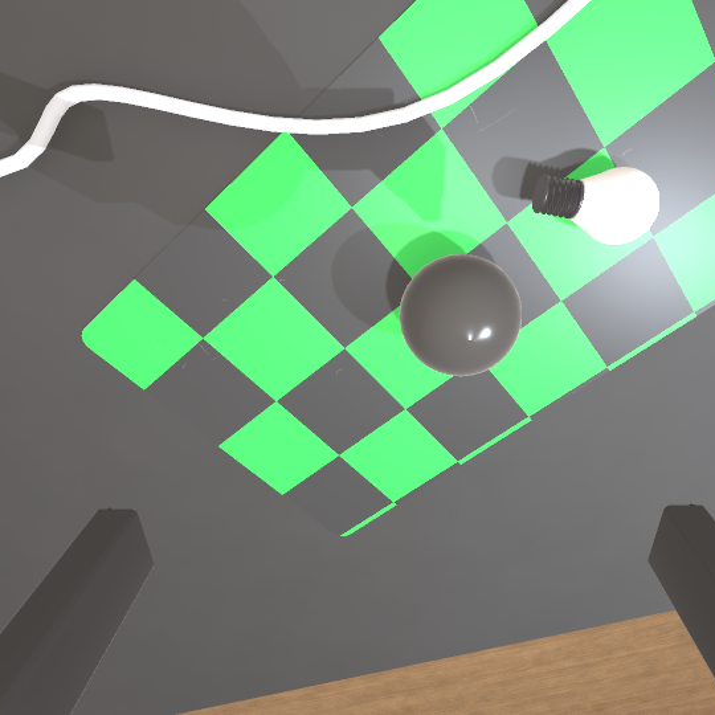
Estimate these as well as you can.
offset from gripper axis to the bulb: right: 86mm, then up: 40mm
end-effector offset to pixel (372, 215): left: 13mm, then up: 31mm, then forward: 167mm
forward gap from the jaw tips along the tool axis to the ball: 116mm
